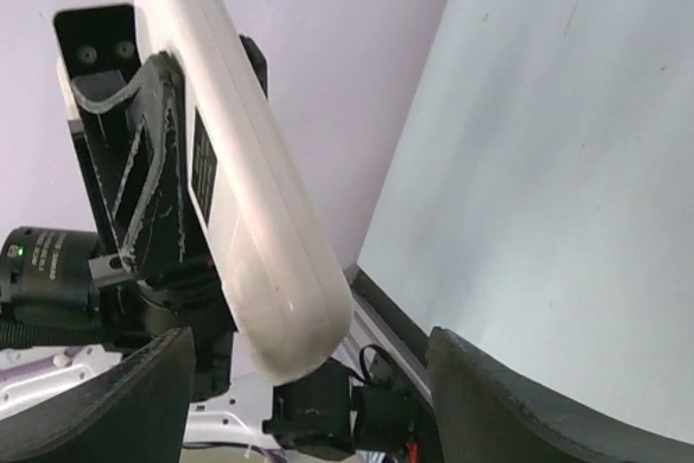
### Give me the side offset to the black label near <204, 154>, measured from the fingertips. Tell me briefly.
2.7 cm to the left or so.

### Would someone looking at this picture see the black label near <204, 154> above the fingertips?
Yes.

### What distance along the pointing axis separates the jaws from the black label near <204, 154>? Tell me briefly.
Approx. 3.4 cm.

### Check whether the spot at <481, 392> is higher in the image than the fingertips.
No.

